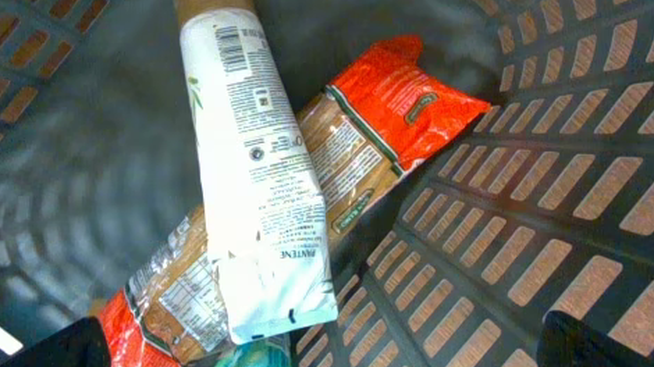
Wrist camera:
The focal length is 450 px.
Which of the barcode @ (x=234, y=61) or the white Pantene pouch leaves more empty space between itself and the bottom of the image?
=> The barcode.
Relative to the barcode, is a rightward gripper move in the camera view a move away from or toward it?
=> Away from.
